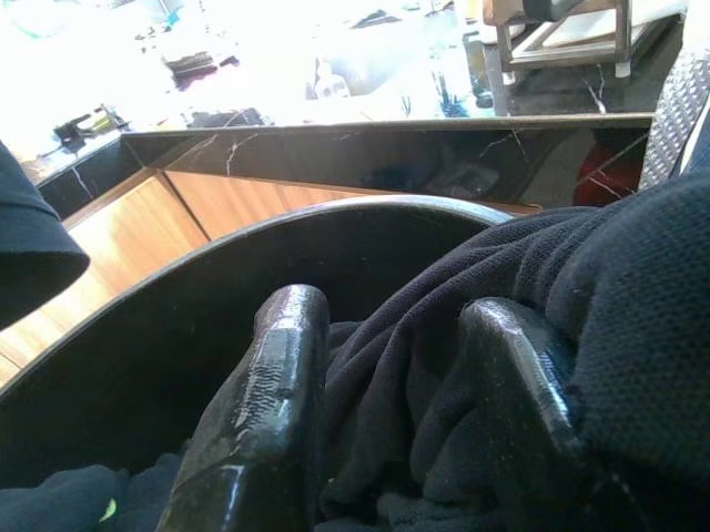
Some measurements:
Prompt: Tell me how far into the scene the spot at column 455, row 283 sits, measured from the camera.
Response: 12.2 centimeters

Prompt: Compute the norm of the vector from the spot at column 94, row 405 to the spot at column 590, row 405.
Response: 27.7 centimeters

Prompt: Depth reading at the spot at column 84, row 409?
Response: 25.6 centimeters

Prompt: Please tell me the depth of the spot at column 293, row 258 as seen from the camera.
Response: 24.7 centimeters

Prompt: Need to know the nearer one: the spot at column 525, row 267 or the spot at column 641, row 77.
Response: The spot at column 525, row 267

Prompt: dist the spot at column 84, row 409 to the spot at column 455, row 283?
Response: 23.8 centimeters

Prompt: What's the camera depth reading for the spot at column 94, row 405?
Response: 25.9 centimeters

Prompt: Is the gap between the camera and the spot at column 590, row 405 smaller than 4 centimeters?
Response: No

